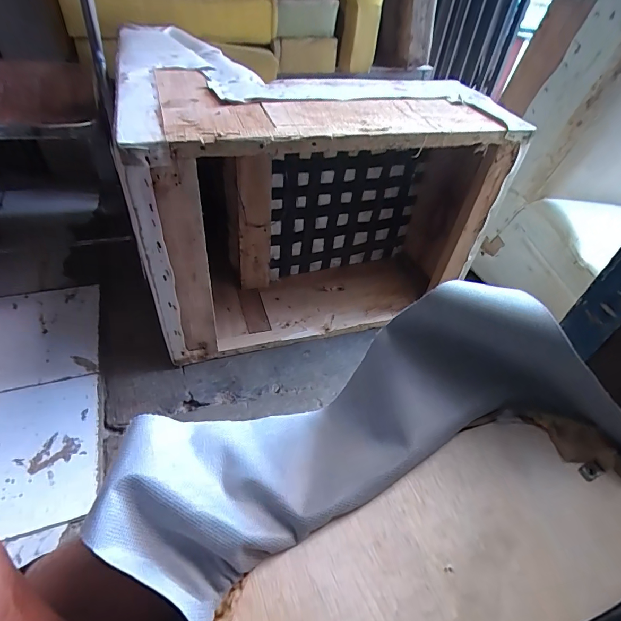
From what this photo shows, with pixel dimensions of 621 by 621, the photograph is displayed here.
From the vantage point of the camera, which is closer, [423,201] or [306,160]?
[306,160]

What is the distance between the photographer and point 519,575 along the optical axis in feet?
0.89

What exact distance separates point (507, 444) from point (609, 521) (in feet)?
0.26

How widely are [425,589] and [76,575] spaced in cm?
29.2

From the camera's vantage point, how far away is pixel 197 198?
1.963ft

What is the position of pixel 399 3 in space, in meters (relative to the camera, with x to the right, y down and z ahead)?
(0.328, -1.123, 1.406)

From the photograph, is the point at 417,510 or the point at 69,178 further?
the point at 69,178

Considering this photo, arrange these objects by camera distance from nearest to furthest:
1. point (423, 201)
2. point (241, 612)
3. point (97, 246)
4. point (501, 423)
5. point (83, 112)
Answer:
point (241, 612), point (501, 423), point (83, 112), point (97, 246), point (423, 201)

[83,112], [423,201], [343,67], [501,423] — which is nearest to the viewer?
[501,423]

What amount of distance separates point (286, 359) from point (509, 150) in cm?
63.7

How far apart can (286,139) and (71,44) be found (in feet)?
2.40

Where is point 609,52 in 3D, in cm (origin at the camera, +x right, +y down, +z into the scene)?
(66.1, -57.2, 85.0)

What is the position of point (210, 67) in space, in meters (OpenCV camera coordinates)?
(-0.206, -0.503, 0.793)

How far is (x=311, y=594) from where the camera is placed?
286 millimetres

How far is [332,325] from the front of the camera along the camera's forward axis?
0.98m

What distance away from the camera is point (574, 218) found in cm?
95.3

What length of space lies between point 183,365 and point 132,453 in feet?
1.86

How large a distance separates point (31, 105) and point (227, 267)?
20.61 inches

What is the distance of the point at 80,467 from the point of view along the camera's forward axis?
0.69m

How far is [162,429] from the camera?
1.112 ft

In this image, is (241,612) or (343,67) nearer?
(241,612)

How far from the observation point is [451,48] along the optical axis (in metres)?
1.95

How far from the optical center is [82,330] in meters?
0.89
